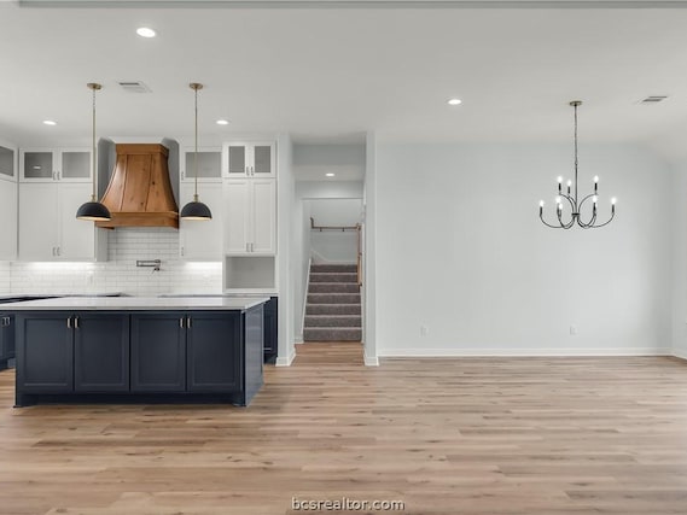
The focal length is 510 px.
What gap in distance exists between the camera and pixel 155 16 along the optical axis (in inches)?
137

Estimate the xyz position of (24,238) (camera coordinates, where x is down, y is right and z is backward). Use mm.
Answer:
(-261, -4305, -6876)

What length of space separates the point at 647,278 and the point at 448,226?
9.37 feet

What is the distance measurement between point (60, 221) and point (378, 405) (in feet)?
16.7

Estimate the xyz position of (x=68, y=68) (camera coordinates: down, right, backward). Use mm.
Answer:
(-1634, -2372, -4383)

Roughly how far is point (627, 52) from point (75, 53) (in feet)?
14.5

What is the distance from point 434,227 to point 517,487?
14.9 ft

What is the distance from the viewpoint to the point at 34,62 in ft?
14.0

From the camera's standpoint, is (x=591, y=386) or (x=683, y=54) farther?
(x=591, y=386)

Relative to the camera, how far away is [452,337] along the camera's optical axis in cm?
699

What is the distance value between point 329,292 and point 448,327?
3.56 m

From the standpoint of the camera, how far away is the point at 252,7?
336 centimetres

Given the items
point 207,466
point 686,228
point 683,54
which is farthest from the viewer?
point 686,228

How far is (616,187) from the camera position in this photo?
23.1 feet

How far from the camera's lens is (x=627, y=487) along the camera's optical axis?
282 cm

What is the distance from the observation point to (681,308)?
22.3ft

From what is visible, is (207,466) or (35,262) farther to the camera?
(35,262)

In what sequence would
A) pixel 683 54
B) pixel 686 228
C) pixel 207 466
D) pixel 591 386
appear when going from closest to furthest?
pixel 207 466 < pixel 683 54 < pixel 591 386 < pixel 686 228

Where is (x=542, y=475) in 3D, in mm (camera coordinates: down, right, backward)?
(1287, 1174, -2973)

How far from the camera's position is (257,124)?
20.2 ft

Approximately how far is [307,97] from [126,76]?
169 cm

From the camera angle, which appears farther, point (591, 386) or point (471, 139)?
point (471, 139)

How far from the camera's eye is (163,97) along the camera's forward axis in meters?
5.12
